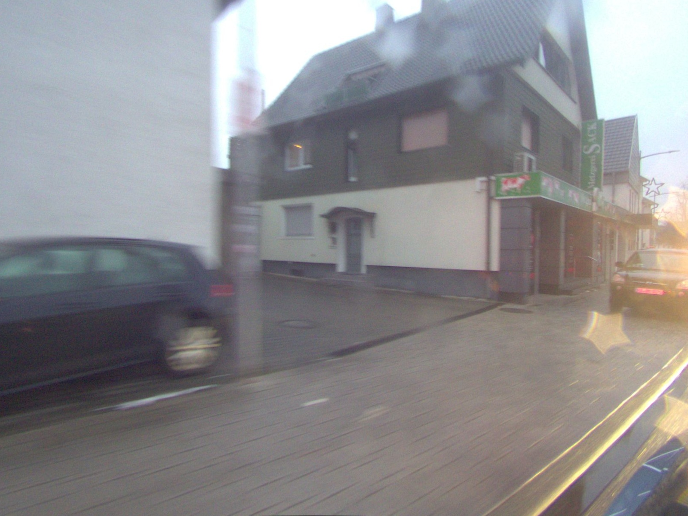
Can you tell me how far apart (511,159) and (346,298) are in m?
6.07

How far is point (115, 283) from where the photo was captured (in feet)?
12.6

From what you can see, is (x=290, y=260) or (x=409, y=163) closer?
(x=409, y=163)

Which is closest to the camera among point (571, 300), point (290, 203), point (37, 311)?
point (37, 311)

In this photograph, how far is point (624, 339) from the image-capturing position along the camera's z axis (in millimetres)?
7790

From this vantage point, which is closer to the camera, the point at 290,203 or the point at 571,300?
the point at 571,300

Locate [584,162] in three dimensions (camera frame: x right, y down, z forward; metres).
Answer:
(9.88, -3.81, 18.35)

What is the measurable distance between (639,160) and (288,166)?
963 inches

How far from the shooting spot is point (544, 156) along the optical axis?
591 inches

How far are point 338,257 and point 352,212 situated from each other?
5.63ft

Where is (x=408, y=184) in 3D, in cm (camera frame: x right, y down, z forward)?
(210, -233, 1422)

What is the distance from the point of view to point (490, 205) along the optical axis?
12417 millimetres

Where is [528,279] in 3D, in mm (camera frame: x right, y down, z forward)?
(5913, 666, 14224)

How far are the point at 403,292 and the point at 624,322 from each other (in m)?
5.69

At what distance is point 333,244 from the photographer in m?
16.3

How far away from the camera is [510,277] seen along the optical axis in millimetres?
12220

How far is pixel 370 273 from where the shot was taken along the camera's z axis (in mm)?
15347

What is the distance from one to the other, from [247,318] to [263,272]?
36.4ft

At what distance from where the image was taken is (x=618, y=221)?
78.9 ft

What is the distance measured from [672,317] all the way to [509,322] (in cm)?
469

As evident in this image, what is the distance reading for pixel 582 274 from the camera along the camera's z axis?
19073 millimetres

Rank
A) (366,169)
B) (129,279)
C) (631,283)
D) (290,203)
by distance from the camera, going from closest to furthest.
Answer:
1. (129,279)
2. (631,283)
3. (366,169)
4. (290,203)
